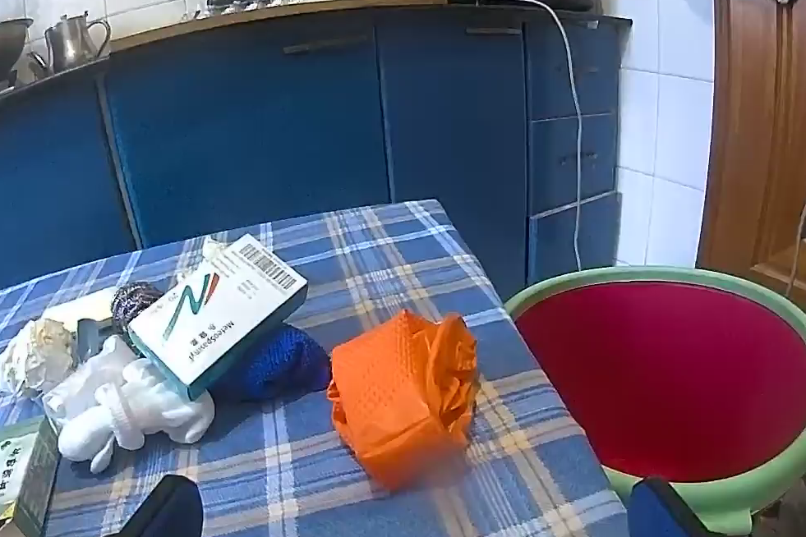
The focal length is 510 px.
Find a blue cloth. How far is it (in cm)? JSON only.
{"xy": [285, 363], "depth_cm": 25.1}
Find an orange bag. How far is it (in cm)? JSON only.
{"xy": [399, 392], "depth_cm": 19.7}
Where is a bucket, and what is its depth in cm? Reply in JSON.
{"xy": [692, 378], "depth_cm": 40.7}
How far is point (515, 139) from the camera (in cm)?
106.5
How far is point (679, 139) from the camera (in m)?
1.146
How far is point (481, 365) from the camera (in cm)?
27.1
